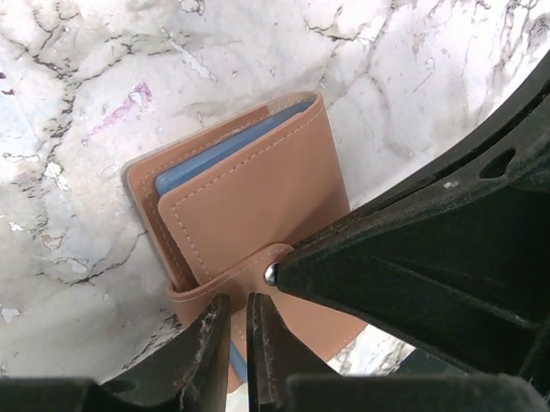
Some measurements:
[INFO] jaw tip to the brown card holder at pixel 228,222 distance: 0.028 m.
